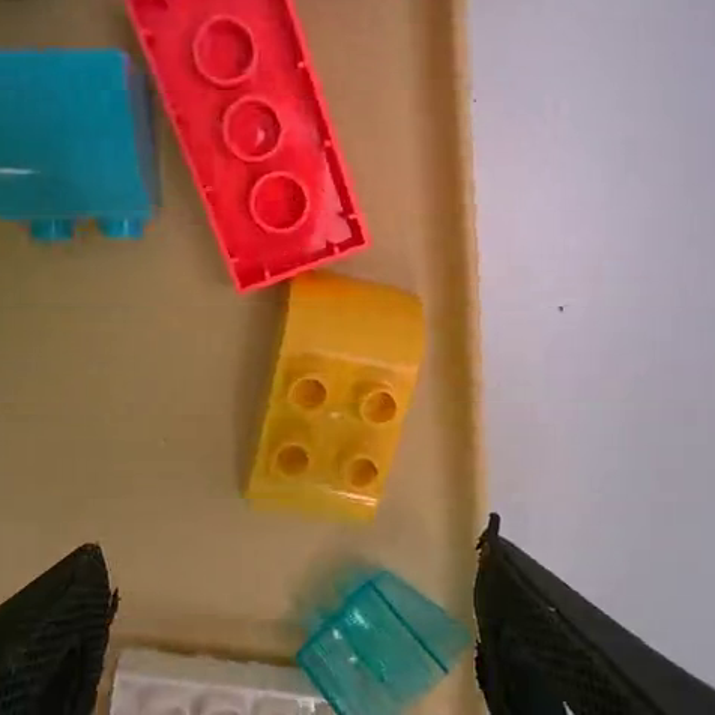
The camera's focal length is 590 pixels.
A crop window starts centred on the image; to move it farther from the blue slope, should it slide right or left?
Right.
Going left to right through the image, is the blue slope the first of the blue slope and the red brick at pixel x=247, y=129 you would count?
Yes.
